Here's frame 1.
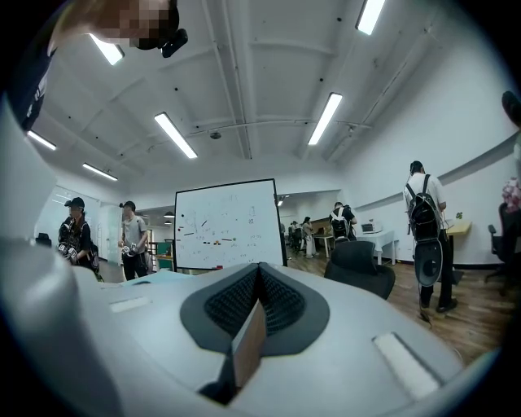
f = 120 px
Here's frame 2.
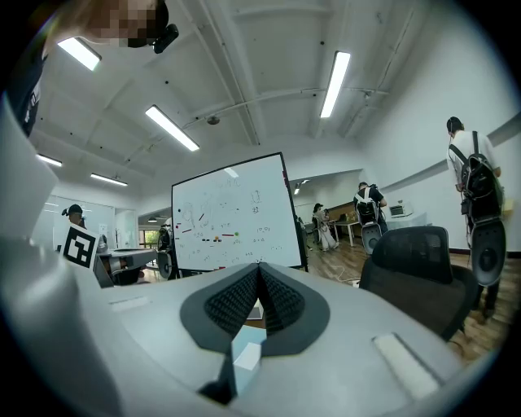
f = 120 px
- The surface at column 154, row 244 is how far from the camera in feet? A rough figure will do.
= 15
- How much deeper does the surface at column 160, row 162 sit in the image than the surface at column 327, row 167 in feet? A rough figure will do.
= 2
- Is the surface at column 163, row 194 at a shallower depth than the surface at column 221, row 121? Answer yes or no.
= No
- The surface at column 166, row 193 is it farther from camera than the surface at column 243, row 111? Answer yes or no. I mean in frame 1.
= Yes
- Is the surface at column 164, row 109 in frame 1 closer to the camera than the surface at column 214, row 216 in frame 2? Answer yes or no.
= No
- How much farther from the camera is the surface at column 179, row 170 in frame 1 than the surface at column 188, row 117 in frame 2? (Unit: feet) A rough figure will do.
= 4
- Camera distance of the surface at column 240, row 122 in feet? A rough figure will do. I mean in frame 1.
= 8
